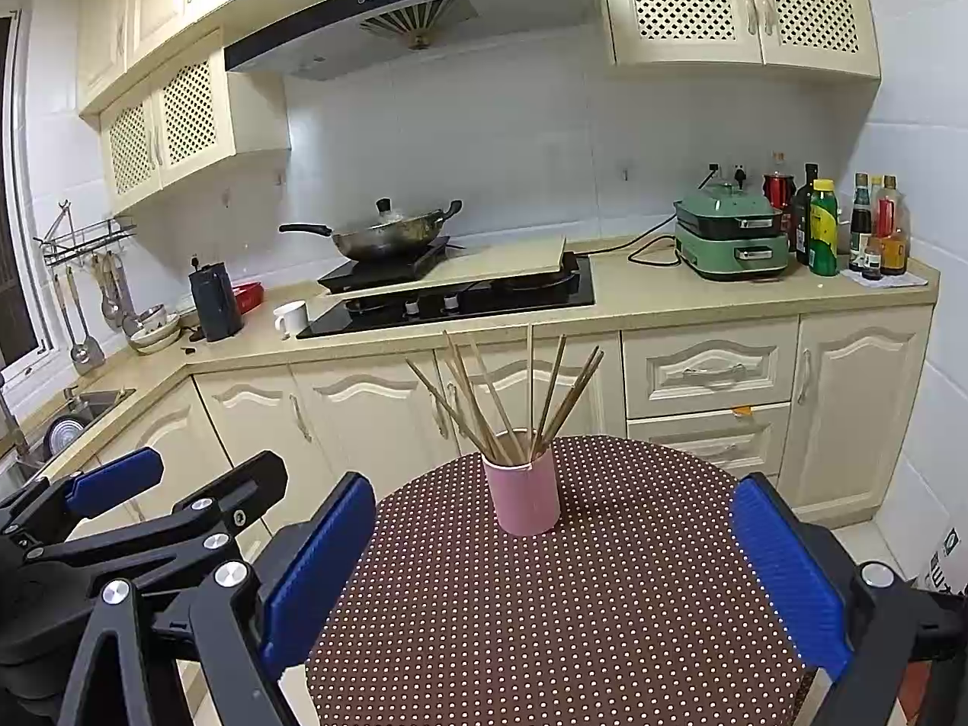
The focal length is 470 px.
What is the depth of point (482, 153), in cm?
134.1
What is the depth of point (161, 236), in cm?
142.2
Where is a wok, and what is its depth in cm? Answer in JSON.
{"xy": [386, 238], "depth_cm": 109.8}
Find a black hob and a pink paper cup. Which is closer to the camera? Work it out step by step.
Black hob: at (568, 287), depth ≈ 111.6 cm
Pink paper cup: at (526, 506), depth ≈ 51.2 cm
Comparison: 51.2 < 111.6
Closer: pink paper cup
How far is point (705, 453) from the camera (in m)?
1.069
